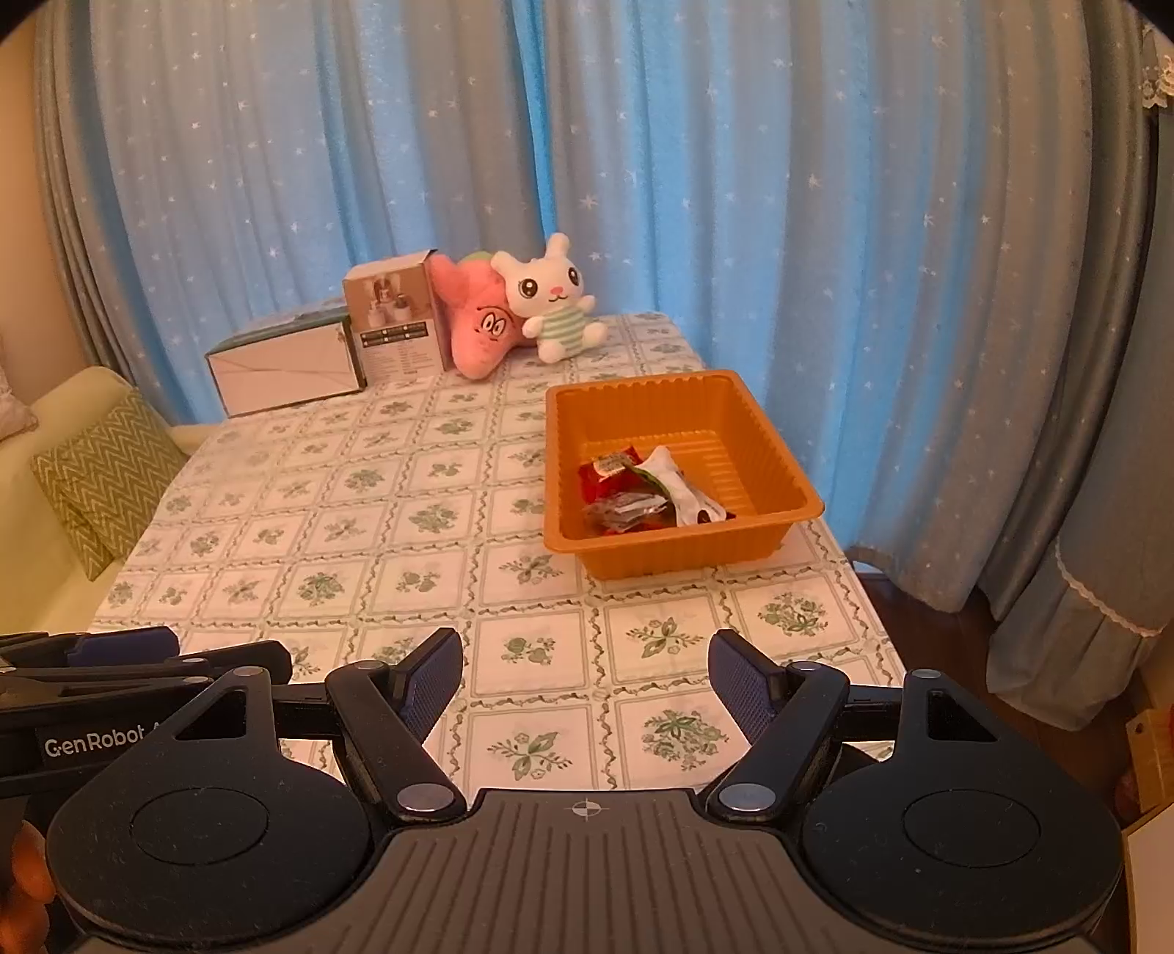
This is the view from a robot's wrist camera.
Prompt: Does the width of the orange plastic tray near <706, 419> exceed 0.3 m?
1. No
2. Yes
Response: 1. No

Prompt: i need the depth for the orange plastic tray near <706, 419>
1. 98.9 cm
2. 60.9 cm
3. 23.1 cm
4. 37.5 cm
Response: 2. 60.9 cm

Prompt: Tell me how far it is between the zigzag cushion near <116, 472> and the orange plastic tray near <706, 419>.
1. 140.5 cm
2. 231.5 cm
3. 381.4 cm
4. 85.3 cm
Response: 1. 140.5 cm

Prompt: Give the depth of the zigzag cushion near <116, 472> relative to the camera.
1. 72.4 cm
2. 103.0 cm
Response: 2. 103.0 cm

